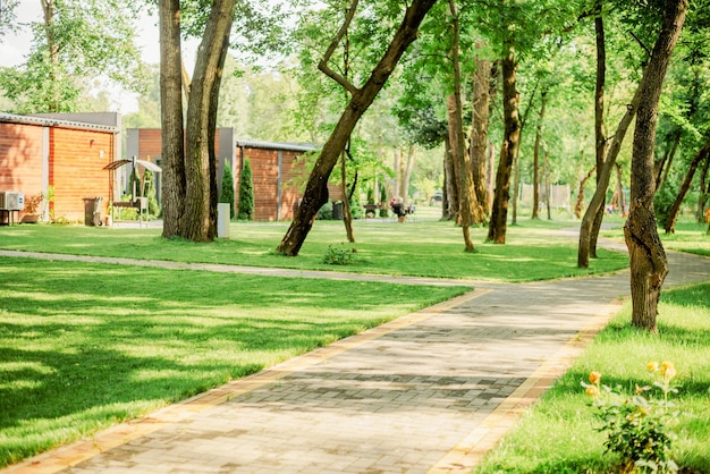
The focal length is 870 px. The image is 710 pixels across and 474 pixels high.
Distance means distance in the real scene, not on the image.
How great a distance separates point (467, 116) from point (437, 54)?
2179 centimetres

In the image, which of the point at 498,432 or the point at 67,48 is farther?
the point at 67,48

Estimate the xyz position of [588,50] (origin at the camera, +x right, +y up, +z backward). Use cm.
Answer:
(1033, 827, -3850)

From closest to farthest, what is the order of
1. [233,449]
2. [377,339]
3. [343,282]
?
1. [233,449]
2. [377,339]
3. [343,282]

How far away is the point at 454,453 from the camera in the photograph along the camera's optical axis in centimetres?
511

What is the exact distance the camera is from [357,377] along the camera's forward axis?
721 cm

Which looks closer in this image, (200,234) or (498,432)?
(498,432)

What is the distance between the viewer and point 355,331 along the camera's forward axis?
9.50m

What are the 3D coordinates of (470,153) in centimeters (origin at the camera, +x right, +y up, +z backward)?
(535, 388, -4038)

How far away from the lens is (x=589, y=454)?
196 inches

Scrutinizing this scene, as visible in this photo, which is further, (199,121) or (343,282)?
(199,121)

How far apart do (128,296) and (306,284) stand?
3164 millimetres

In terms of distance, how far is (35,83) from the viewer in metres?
50.1

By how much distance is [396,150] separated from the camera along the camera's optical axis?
73188 mm

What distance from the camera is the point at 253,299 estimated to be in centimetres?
1209

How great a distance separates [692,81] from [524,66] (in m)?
6.82

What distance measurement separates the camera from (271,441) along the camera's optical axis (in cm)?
530

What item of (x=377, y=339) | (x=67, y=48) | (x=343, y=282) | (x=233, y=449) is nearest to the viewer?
(x=233, y=449)

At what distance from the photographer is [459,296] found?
13.1m

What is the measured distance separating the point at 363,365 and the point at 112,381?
2.16 m

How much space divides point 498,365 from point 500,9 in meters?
13.2

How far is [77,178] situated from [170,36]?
42.4ft

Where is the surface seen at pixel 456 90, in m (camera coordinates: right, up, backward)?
(2.47, 3.58, -21.14)
